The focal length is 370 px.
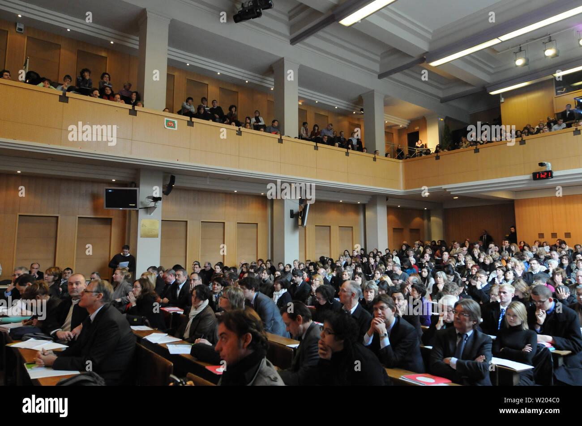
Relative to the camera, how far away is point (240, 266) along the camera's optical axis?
39.7ft

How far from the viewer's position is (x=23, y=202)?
8883 millimetres

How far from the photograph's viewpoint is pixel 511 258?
7965mm

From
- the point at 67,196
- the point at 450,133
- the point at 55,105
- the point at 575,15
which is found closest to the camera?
the point at 55,105

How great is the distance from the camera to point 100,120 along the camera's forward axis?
826cm

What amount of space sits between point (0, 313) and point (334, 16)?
34.2 ft

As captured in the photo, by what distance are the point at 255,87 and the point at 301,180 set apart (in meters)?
4.84

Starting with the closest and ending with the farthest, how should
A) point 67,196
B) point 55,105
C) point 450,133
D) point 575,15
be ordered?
point 55,105
point 67,196
point 575,15
point 450,133

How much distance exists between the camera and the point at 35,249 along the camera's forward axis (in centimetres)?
904

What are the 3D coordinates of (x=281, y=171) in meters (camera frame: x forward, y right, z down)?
(11.09, -0.29, -1.23)

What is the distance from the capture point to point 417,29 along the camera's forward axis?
12320 millimetres

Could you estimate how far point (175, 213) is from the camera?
11172mm

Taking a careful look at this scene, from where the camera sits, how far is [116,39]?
1066 cm

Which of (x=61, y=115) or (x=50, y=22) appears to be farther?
(x=50, y=22)

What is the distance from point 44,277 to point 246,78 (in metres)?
9.24

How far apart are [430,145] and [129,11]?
13.2 meters

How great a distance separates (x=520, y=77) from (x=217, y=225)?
1296cm

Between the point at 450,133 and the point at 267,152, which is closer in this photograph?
the point at 267,152

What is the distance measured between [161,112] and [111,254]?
13.3 ft

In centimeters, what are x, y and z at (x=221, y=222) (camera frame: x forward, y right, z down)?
(1211, -226, 31)

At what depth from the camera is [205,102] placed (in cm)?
1058

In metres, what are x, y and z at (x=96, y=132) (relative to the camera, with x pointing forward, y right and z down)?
(8.16, -4.29, -1.76)

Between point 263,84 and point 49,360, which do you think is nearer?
point 49,360
